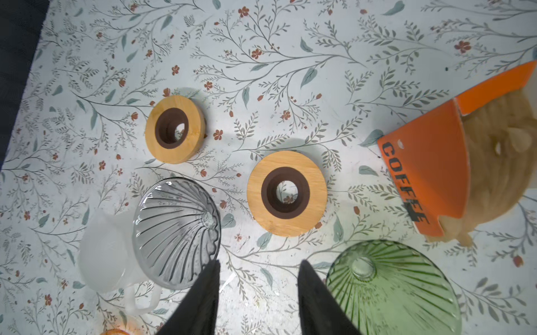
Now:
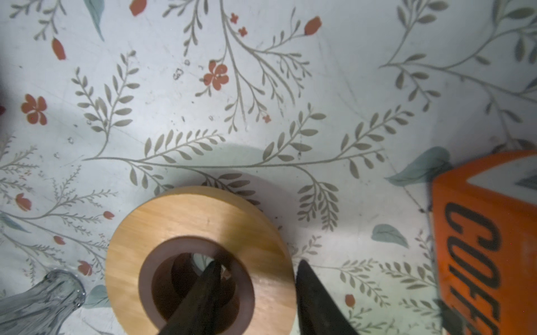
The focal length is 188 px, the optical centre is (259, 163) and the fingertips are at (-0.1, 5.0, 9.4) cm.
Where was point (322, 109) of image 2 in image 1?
[326, 121]
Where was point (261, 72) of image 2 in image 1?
[302, 112]
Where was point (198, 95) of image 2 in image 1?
[279, 122]
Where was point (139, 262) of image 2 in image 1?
[261, 181]
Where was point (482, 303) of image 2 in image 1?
[405, 182]
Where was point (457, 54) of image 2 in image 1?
[372, 97]
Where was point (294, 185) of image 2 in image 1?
[319, 152]
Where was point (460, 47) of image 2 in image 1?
[372, 95]
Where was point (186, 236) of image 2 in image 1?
[281, 167]
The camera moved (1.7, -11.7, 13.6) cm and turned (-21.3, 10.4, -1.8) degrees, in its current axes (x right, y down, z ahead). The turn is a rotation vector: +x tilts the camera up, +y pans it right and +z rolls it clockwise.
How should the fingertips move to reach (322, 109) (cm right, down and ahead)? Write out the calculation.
In image 1: (326, 121)
Lens distortion: small, but non-square pixels can throw off triangulation
Depth by eye ≈ 9.6 cm
Right of the camera = (x − centre x) × depth ÷ focal length = (322 − 259) × 9.6 ÷ 188 = 3.2 cm
Down from the camera = (y − centre y) × depth ÷ focal length = (109 − 163) × 9.6 ÷ 188 = -2.8 cm
From the fingertips = (right, down, depth) − fingertips = (3.2, -2.8, 9.6) − (-0.1, 5.0, 9.4) = (3.3, -7.8, 0.2) cm
Between the fingers? no
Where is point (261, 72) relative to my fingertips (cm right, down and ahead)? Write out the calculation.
In image 1: (302, 112)
Lens distortion: small, but non-square pixels can throw off triangulation
Depth by eye ≈ 9.4 cm
Right of the camera ≈ 0.1 cm
Down from the camera ≈ -4.3 cm
From the fingertips = (right, down, depth) − fingertips = (0.1, -4.3, 9.4) − (-0.1, 5.0, 9.4) = (0.2, -9.3, 0.0) cm
Between the fingers? no
